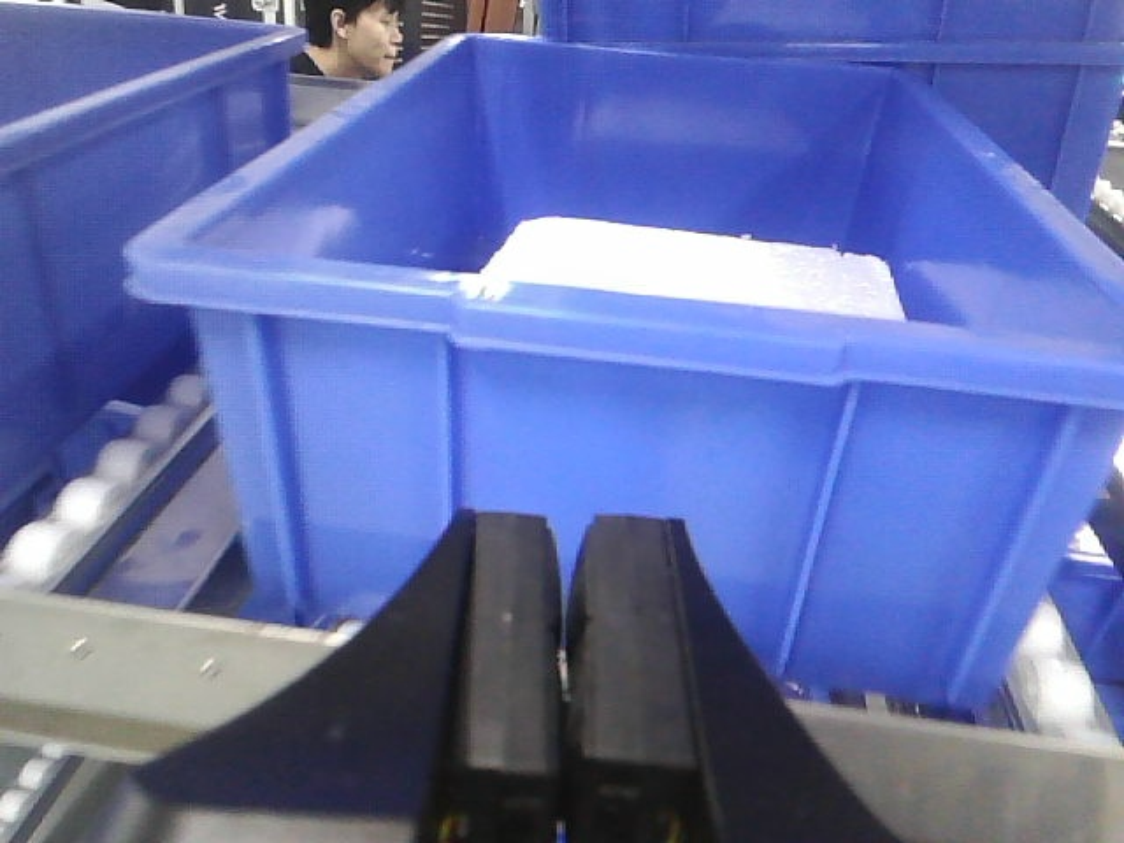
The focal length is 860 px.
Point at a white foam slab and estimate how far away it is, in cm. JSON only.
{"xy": [685, 271], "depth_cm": 54.1}
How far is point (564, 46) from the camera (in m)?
0.682
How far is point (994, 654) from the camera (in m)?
0.333
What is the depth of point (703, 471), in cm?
30.9
